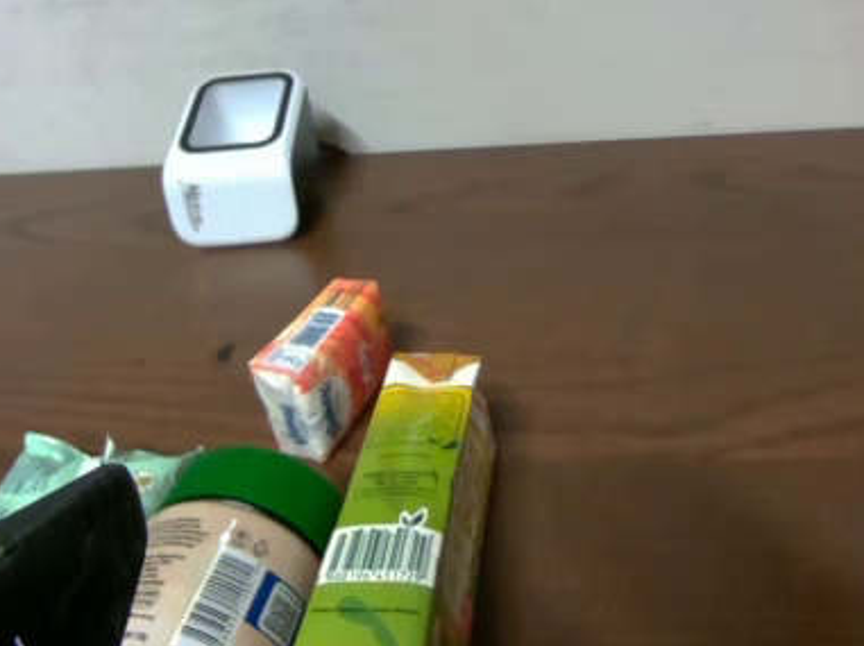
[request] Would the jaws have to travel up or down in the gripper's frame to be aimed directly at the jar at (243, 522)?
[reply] down
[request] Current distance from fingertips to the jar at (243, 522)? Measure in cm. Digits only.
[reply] 15.8
